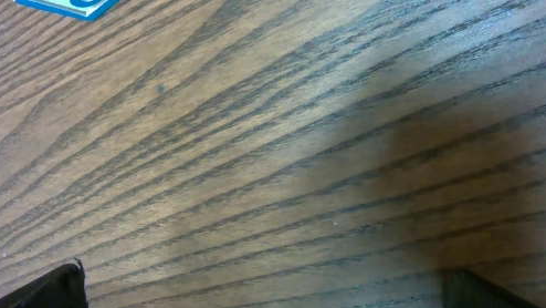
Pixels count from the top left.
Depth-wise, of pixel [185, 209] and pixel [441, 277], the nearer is pixel [441, 277].
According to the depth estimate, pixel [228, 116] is 12.1 centimeters from the camera.
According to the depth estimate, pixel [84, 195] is 15.5 centimeters from the camera.
